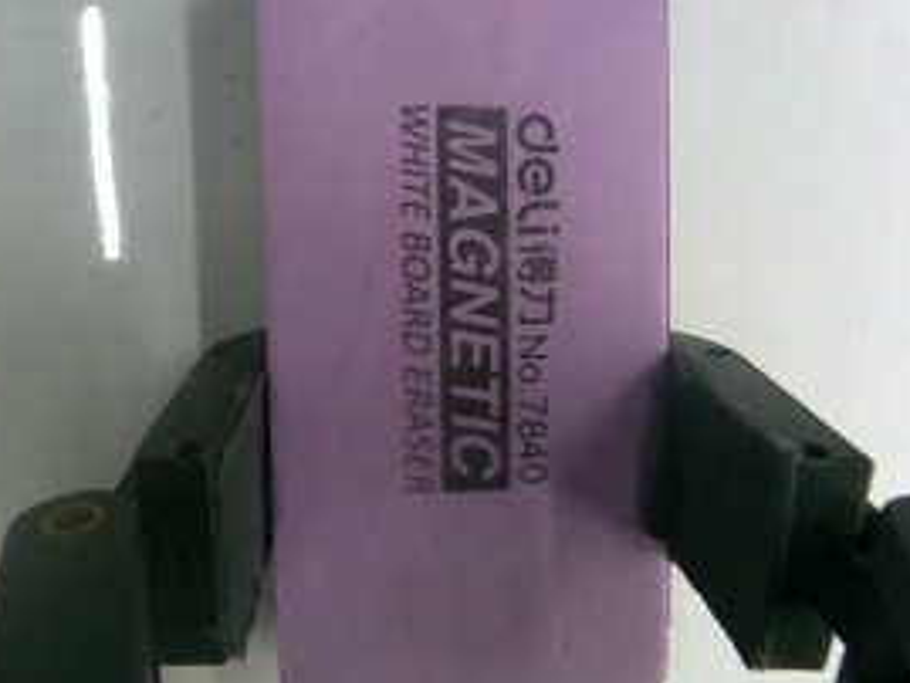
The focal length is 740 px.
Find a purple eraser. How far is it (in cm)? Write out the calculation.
Pixel: (465, 62)
Edge pixels: (268, 344), (664, 334)
Size in pixels = √((664 − 268)² + (344 − 334)²) = 396 px
Actual size ≈ 5.0 cm
Depth = focal length × actual size ÷ size in pixels = 740 × 5.0 ÷ 396 = 9.3 cm
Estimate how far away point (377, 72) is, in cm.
8.8
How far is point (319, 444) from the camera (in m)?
0.090
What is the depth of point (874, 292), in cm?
16.6
